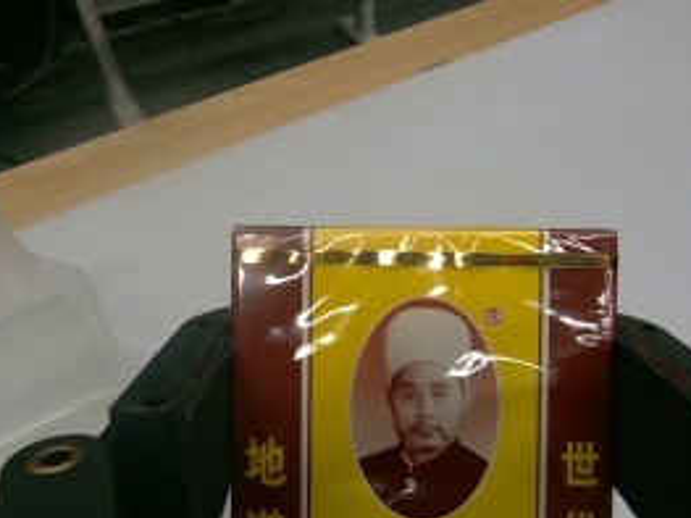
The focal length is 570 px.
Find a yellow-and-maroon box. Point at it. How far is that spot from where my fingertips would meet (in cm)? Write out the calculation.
Where the fingertips would meet: pixel (408, 353), depth ~ 11.4 cm
Yellow-and-maroon box: pixel (424, 335), depth ~ 8.5 cm
Forward = object depth - fingertip depth = 8.5 - 11.4 = -2.9 cm
Right of the fingertips ~ 0.0 cm
Down from the fingertips ~ -0.5 cm
Distance = sqrt(forward**2 + right**2 + down**2) = sqrt((-2.9)**2 + 0.0**2 + (-0.5)**2) = 2.9 cm
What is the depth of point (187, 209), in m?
0.318
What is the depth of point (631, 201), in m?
0.309
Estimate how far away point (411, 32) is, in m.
0.464
